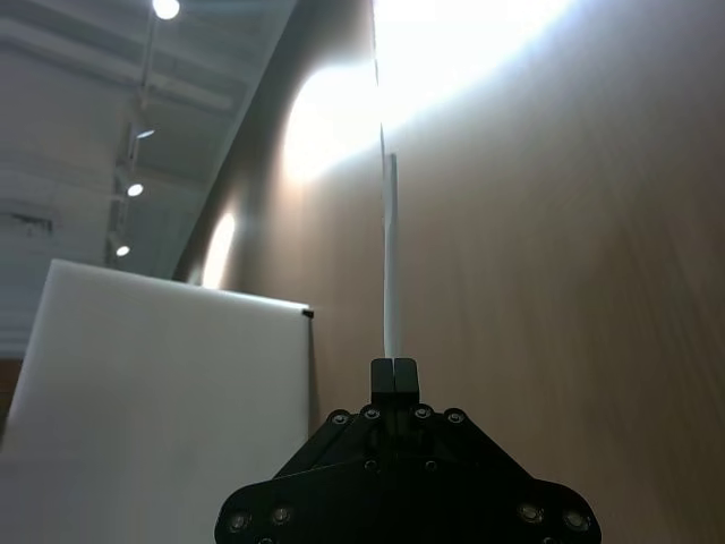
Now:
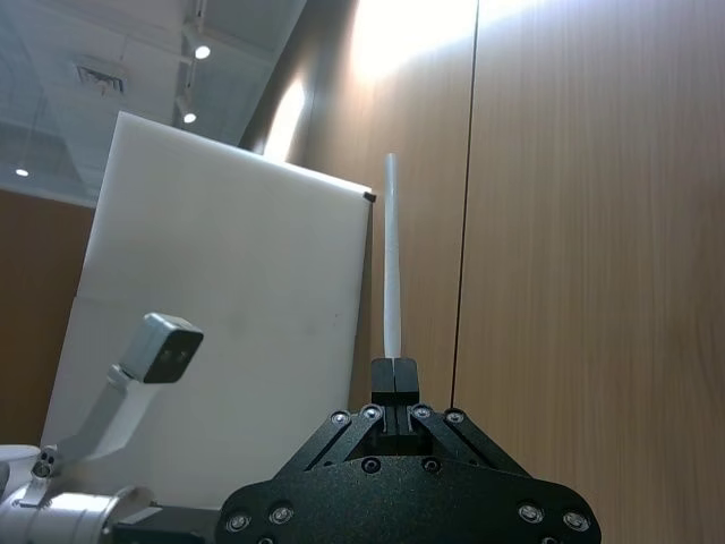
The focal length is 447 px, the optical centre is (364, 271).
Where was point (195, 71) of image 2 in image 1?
[128, 207]
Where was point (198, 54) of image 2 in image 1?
[131, 192]
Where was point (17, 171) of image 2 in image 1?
out of view
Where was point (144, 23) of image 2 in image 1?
[75, 168]
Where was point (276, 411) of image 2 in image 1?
out of view
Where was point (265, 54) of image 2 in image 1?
[197, 187]
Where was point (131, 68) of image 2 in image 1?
[61, 209]
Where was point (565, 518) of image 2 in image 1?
on the gripper
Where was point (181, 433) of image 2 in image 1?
out of view
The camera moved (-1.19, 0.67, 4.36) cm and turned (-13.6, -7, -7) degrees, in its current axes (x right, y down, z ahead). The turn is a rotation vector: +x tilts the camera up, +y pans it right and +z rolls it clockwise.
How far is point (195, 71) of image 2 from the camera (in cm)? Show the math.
In image 1: (128, 207)
Lens distortion: small
Corrected for the turn = (128, 207) rotated by (13.6, 7, 7) degrees = (196, 73)
Disparity in y = 73 - 71 = 2 px, too small to triangulate
Depth by eye ~ 378.8 cm
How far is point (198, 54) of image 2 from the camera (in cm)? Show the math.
In image 1: (131, 192)
Lens distortion: small
Corrected for the turn = (131, 192) rotated by (13.6, 7, 7) degrees = (199, 57)
Disparity in y = 57 - 54 = 3 px, too small to triangulate
Depth by eye ~ 359.1 cm
